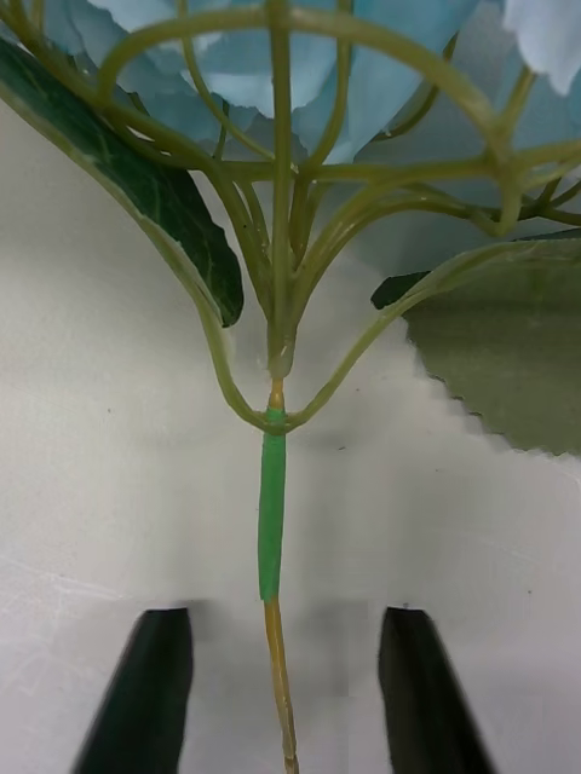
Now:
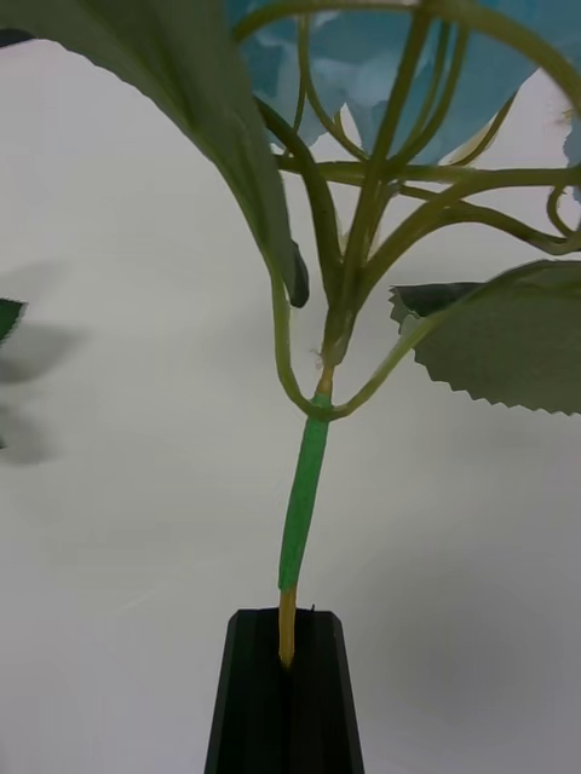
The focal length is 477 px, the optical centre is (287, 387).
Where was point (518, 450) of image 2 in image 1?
[382, 521]
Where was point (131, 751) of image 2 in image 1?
out of view
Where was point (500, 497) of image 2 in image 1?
[314, 613]
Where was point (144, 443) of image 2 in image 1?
out of view
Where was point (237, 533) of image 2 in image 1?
out of view
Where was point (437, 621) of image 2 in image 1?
out of view
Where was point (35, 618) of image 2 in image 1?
out of view
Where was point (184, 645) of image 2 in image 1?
out of view
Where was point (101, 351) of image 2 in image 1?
out of view
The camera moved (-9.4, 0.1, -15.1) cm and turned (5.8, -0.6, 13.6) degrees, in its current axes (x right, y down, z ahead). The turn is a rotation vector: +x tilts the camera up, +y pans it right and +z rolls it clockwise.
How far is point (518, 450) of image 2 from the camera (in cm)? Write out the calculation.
Same point in image 1: (382, 521)
Lens distortion: small
Without the rotation = (382, 521) rotated by (-5.8, 0.6, -13.6) degrees = (426, 547)
Disparity in y = 547 − 450 = 97 px
Pixels from centre = 547 − 387 = 160 px
Depth = (focal length × move down − pixels from centre × move ahead) / disparity = (477 × 0.1 − 160 × (-15.1)) / 97 = (47.7 − (-2416)) / 97 = 2463.7 / 97 = 25.4 cm
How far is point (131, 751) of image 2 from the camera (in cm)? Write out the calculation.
Same point in image 1: out of view, so can't triangulate
Depth ≈ 25.1 cm
